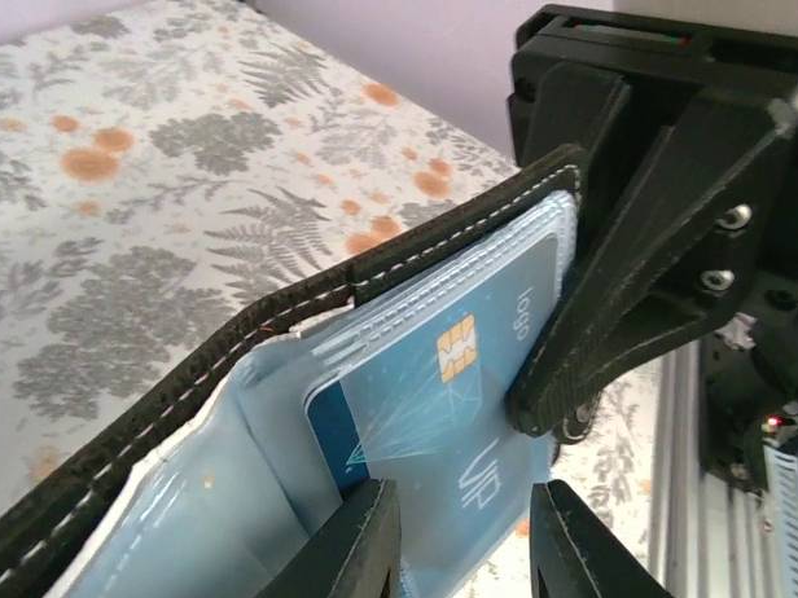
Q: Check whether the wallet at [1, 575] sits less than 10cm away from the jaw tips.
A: yes
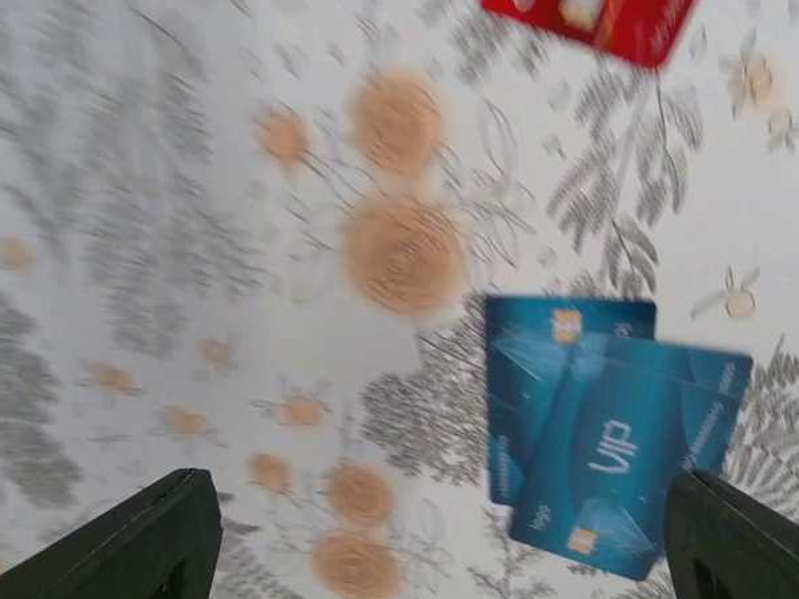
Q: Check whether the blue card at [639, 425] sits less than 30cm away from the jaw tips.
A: yes
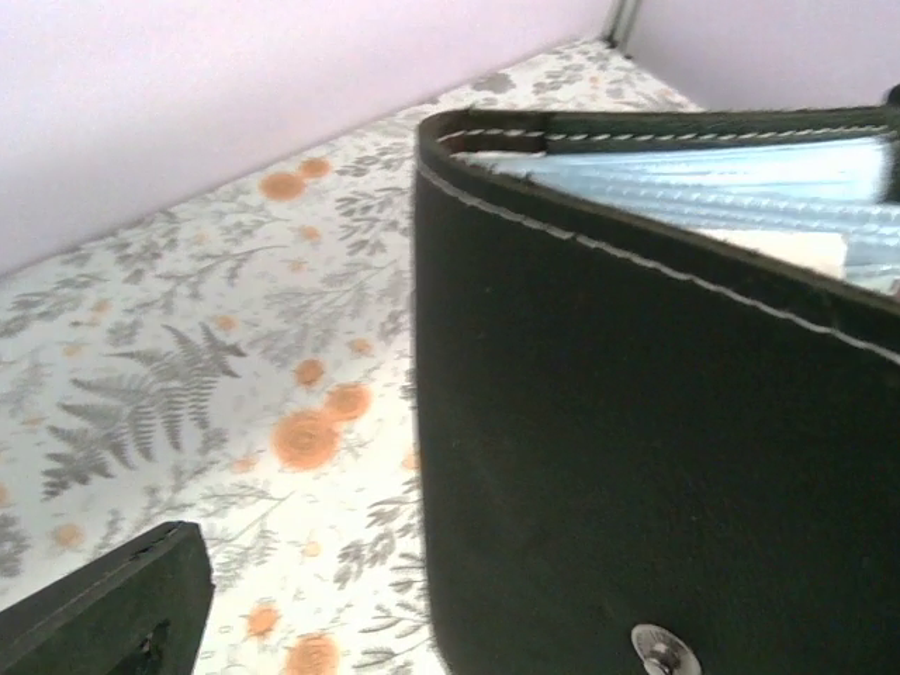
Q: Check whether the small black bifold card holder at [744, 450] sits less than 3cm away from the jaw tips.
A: no
